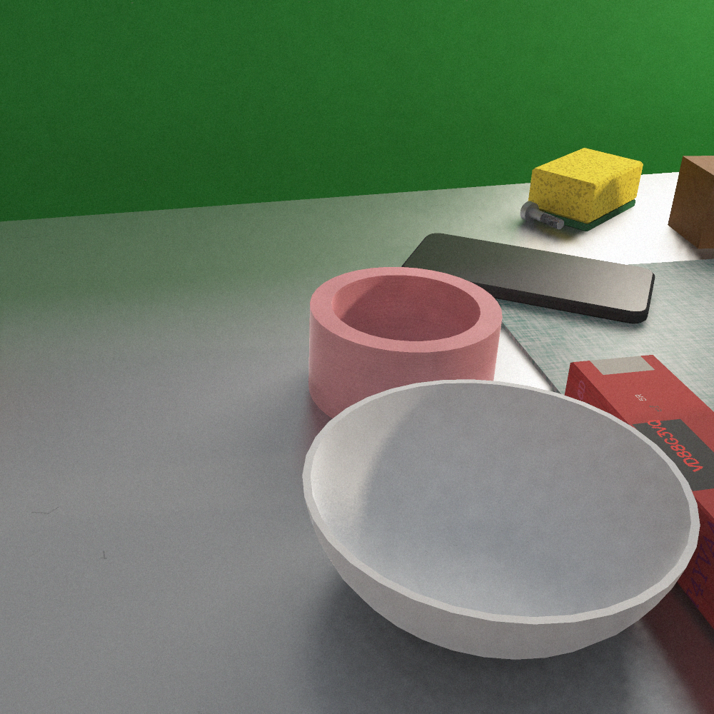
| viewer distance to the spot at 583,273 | 0.60 meters |
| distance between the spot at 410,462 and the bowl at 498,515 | 0.04 meters |
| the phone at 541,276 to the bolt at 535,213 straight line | 0.12 meters |
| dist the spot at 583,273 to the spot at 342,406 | 0.23 meters |
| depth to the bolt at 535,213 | 0.70 meters |
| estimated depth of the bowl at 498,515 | 0.39 meters |
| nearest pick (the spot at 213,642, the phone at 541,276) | the spot at 213,642 |
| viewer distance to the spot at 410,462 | 0.39 meters |
